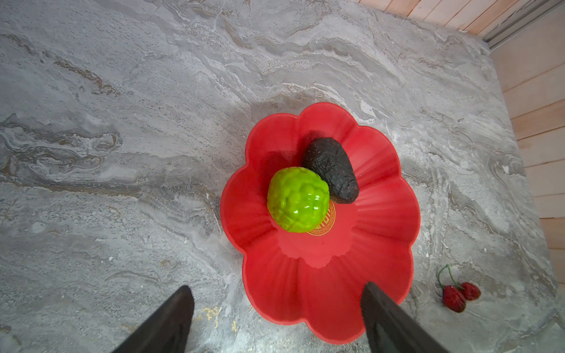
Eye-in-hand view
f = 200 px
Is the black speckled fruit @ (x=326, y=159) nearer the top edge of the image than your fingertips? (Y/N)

Y.

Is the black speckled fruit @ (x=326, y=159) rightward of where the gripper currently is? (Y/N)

Y

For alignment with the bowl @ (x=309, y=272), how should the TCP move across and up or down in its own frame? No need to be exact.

The gripper should go 4 centimeters to the right and 12 centimeters down.

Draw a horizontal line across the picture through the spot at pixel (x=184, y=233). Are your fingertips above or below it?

The fingertips appear below the spot at pixel (x=184, y=233) in the picture.

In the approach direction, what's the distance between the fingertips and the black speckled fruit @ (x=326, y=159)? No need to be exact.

Close to 16 centimeters.

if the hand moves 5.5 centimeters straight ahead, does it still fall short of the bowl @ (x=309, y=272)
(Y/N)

Y

